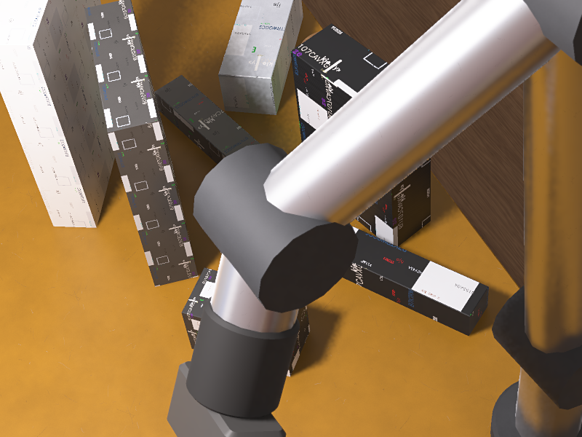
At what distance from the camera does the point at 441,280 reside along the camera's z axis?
1342 mm

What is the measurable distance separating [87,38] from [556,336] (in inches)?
26.77

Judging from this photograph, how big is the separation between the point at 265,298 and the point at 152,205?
476mm

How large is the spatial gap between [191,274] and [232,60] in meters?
0.299

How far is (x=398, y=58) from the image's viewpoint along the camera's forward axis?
2.625 feet

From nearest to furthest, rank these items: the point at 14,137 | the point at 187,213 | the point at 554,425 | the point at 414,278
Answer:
the point at 554,425 < the point at 414,278 < the point at 187,213 < the point at 14,137

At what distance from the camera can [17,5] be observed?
1283 mm

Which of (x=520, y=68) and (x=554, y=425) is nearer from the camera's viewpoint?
(x=520, y=68)

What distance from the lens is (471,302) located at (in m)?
1.321

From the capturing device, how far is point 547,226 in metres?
0.916

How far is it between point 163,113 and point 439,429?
22.71 inches

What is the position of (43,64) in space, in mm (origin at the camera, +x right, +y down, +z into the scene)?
(-261, -162, 1277)

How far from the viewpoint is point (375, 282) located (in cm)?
137.2

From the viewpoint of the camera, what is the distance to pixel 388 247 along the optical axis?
137.6cm

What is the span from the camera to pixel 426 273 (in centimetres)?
135.0

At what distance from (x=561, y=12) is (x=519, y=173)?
5.851ft

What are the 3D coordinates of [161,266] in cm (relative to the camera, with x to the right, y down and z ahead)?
(-14.9, 5.5, 139.4)

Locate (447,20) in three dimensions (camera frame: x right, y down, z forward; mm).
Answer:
(100, -126, 769)

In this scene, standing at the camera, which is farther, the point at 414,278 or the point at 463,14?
the point at 414,278

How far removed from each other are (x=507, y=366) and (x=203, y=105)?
1.693ft

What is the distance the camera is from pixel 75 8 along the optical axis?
137.6 cm

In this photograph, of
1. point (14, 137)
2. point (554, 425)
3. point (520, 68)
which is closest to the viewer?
point (520, 68)
